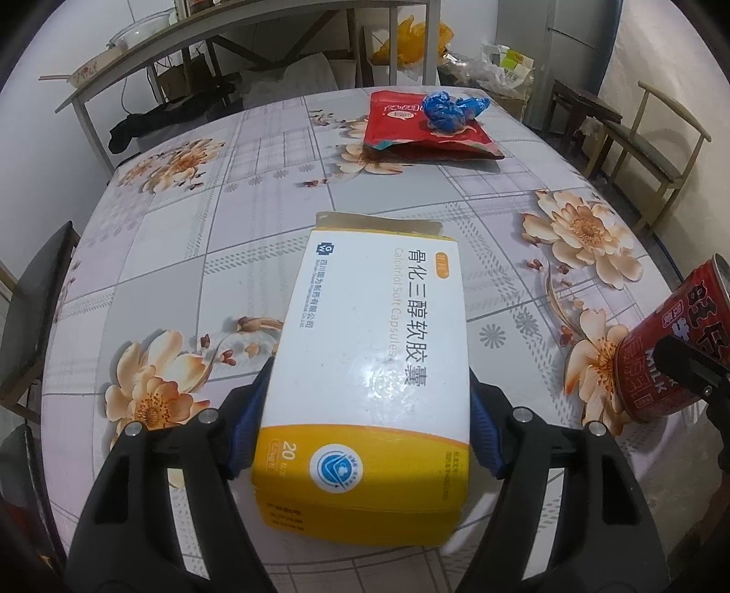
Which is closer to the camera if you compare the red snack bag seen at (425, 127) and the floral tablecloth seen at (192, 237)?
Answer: the floral tablecloth
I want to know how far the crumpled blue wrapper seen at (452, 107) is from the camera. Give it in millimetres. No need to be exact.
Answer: approximately 256 mm
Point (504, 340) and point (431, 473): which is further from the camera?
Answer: point (504, 340)
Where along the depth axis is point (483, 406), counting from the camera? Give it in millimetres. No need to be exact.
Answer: approximately 81 mm
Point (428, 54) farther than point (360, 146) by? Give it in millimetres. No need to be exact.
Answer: approximately 265 mm
